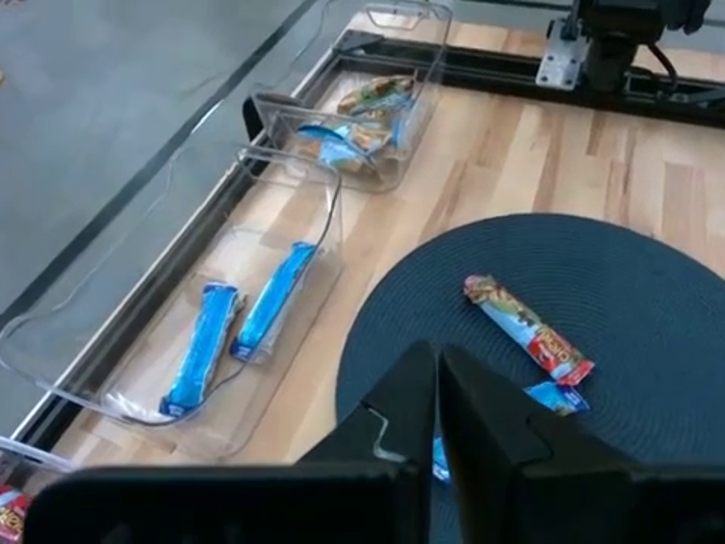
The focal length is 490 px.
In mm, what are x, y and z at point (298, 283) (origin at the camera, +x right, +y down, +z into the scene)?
(-60, 11, 465)

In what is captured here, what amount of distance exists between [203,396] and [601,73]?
57.7 cm

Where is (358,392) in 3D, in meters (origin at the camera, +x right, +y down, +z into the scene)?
(-0.003, 0.099, 0.406)

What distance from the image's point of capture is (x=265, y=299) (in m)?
0.449

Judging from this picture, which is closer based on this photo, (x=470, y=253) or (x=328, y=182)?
(x=470, y=253)

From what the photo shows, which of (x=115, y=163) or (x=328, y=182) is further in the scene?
(x=115, y=163)

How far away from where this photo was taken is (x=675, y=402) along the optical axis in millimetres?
370

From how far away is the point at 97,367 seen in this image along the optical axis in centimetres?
43.6

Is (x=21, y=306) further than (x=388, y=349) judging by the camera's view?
Yes

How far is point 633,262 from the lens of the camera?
0.455m

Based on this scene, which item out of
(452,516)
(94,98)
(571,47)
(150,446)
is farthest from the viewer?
(94,98)

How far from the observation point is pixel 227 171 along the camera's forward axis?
1.907 feet

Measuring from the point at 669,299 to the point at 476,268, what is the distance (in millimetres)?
176

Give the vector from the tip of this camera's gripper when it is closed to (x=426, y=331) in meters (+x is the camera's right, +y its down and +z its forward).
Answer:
(0.041, 0.033, 0.325)

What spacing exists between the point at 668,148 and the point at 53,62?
3.073 meters

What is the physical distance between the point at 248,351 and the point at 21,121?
100.36 inches

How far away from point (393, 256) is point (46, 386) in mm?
327

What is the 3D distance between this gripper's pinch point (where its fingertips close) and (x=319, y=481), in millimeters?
77

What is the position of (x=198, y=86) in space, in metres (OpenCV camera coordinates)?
(-0.786, -0.892, 2.406)

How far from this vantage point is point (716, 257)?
0.452 metres

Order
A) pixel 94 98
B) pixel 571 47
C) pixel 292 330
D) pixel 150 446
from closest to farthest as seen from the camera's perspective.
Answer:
pixel 150 446 < pixel 292 330 < pixel 571 47 < pixel 94 98

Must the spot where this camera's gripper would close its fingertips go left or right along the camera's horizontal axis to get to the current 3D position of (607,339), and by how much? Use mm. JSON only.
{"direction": "right", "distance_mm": 196}

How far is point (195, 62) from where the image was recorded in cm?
255.0

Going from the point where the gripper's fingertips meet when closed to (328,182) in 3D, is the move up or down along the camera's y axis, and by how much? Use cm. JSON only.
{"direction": "up", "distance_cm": 12.4}

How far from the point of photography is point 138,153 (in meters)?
2.119

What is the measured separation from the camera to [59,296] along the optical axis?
1.669 meters

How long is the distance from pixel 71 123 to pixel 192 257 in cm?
223.8
